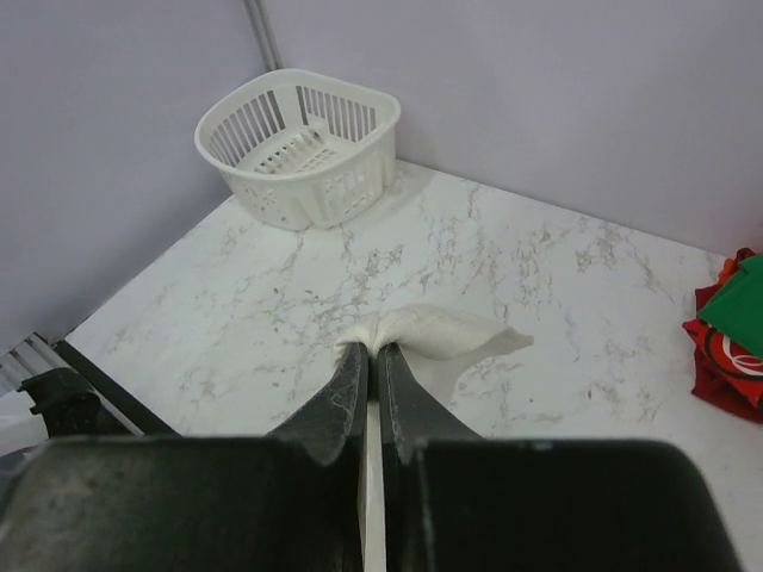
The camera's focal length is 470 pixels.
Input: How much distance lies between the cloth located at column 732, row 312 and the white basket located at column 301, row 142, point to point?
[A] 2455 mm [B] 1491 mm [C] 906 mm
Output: [C]
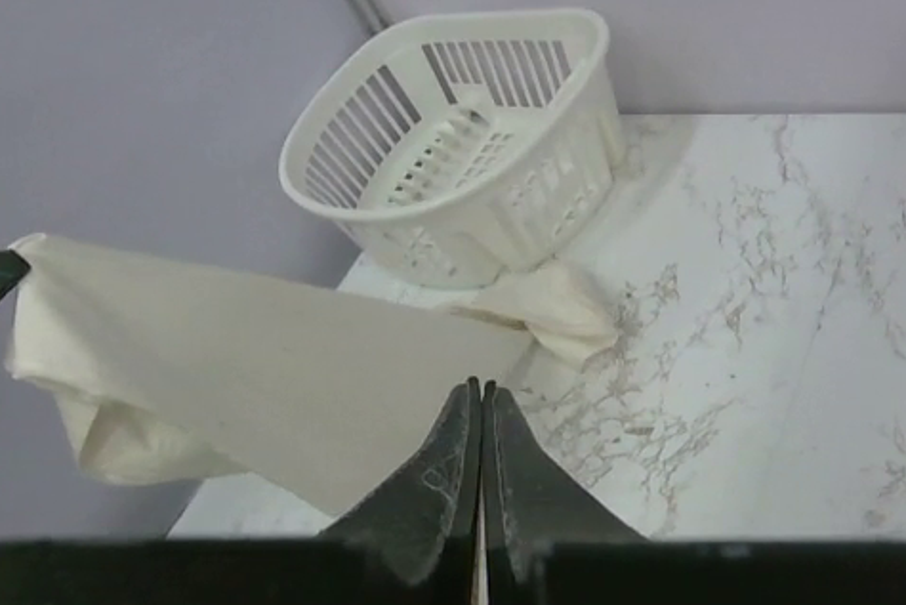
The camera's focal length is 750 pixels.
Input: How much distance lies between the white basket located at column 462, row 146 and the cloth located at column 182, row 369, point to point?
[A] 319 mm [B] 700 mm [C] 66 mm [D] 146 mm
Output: [B]
